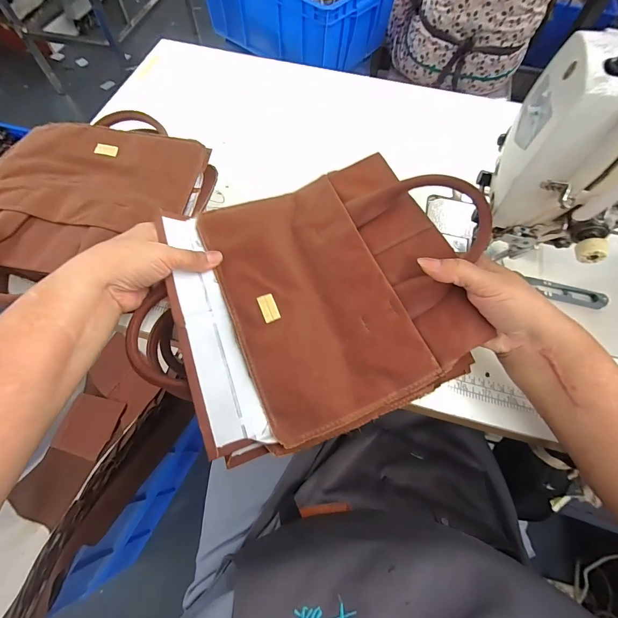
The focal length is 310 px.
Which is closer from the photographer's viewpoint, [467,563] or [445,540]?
[467,563]

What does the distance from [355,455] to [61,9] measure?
108.16 inches

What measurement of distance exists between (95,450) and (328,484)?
18.53 inches

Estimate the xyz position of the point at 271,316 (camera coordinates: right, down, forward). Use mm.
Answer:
(-36, 8, 302)

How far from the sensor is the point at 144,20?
183.3cm

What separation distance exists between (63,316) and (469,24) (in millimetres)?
1137

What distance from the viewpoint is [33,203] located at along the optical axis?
0.363 metres

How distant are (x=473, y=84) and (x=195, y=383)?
45.36 inches

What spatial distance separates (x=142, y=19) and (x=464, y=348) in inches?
101.42

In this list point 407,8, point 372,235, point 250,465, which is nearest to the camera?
point 372,235

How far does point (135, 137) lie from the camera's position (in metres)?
0.409

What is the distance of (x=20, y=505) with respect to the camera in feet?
1.860

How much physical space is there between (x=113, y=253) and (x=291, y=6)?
97.9 cm

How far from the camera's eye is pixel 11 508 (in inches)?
21.99

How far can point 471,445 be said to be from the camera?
493mm

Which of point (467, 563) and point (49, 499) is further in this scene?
point (49, 499)

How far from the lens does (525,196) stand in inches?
10.05

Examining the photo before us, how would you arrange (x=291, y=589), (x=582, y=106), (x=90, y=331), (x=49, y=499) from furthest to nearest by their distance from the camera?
1. (x=49, y=499)
2. (x=90, y=331)
3. (x=291, y=589)
4. (x=582, y=106)

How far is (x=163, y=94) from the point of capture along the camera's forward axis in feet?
1.665

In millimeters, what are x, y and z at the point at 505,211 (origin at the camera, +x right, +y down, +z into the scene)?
(176, -88, 280)

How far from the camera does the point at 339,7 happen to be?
819 millimetres

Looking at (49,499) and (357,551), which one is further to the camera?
(49,499)

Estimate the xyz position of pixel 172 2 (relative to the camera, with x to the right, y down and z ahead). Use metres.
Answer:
(-0.808, -1.812, 1.844)
